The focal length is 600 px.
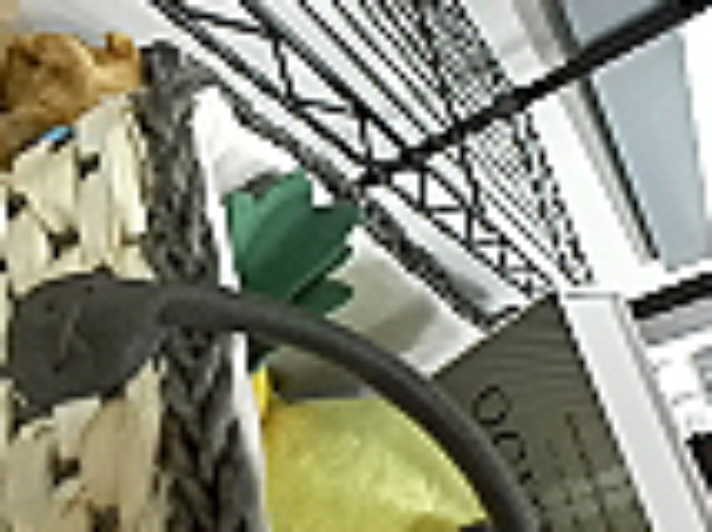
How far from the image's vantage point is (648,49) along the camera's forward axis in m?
0.76

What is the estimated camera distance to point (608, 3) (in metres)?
0.68

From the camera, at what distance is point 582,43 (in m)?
0.73

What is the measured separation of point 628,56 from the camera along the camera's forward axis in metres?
0.76

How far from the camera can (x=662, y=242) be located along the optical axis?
4.085ft

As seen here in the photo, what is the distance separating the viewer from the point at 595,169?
1058 millimetres

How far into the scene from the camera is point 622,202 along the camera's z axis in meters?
1.14
